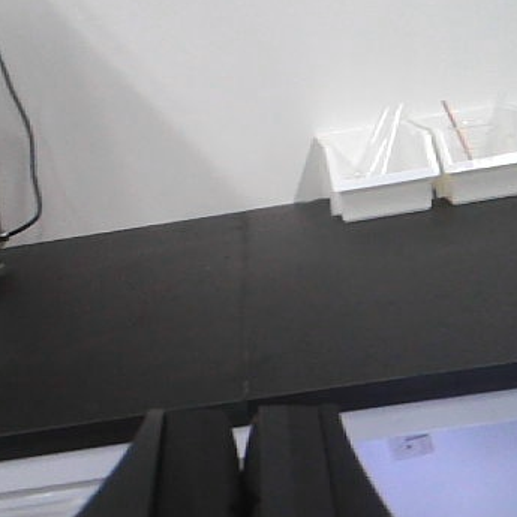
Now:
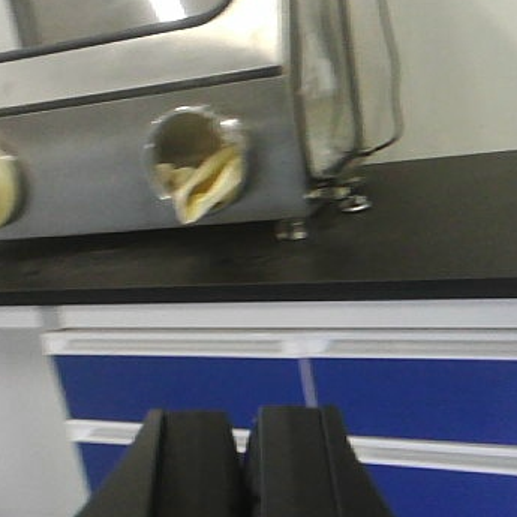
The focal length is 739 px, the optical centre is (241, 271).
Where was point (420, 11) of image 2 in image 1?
[49, 73]
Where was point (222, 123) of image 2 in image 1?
out of view
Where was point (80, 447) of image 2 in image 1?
out of view
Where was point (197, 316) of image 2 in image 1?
out of view
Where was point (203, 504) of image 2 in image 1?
on the gripper
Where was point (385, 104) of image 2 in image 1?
[25, 176]
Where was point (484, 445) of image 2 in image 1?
out of view
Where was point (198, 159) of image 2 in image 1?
out of view
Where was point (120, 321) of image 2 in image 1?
out of view
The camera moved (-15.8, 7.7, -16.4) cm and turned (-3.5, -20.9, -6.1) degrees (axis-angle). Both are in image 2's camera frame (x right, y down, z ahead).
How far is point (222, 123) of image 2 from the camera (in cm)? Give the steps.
In image 1: out of view, so can't triangulate
Depth ≈ 99.8 cm
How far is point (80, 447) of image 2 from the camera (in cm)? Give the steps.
In image 1: out of view, so can't triangulate
Depth ≈ 111.9 cm
